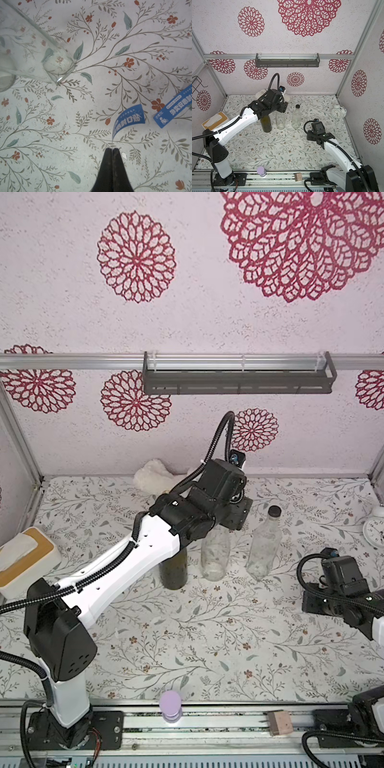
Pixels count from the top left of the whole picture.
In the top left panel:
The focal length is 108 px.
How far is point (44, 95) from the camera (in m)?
0.196
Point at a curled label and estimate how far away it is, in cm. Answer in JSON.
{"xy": [129, 116], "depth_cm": 16.7}
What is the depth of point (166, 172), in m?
0.153
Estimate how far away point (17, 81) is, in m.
0.208
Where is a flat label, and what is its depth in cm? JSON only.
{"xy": [179, 104], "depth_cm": 15.8}
